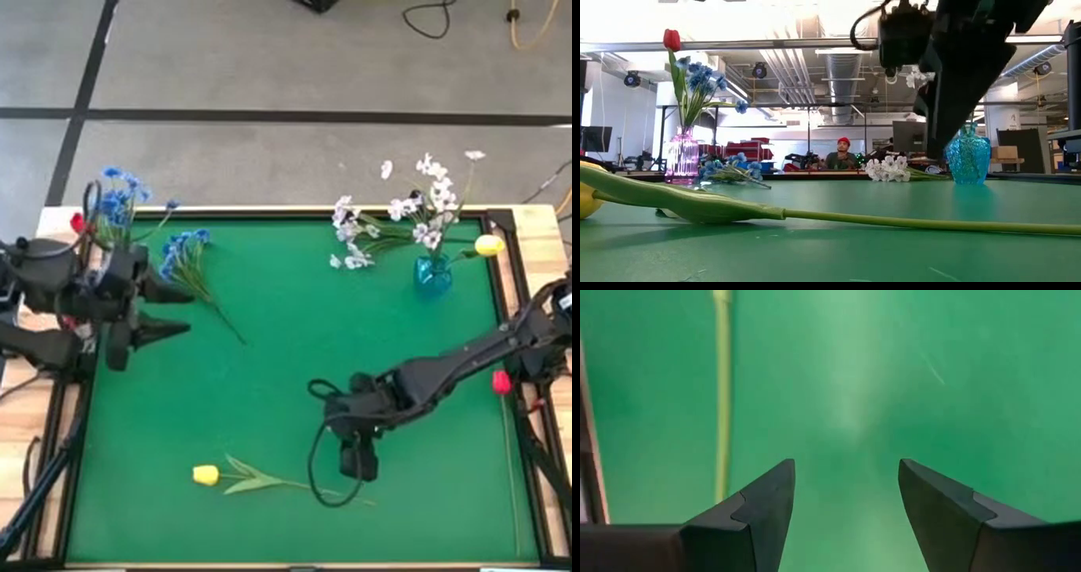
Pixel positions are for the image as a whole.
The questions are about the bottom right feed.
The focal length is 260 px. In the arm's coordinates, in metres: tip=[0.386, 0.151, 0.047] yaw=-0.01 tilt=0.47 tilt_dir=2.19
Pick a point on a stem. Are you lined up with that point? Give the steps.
Stem: at (721, 391)
Going straight down, the gripper lands at: (868, 461)
Gap right in the picture ≈ -0.100 m
Gap up in the picture ≈ 0.044 m
Picture right, in the arm's axes = (cos(yaw), sin(yaw)) = (cos(-0.01), sin(-0.01)) = (1.000, -0.010)
Picture up, in the arm's axes = (-sin(yaw), cos(yaw)) = (0.010, 1.000)
Move = gap right × picture right + gap up × picture up = -0.100 × (1.000, -0.010) + 0.044 × (0.010, 1.000) = (-0.100, 0.045) m
Goal = tip + move = (0.386, 0.151) + (-0.100, 0.045) = (0.286, 0.196) m
Distance to move = √((-0.100)² + 0.045²) = 0.110 m
Lined up (within 0.02 m)? 0.110 ≥ 0.02, so no
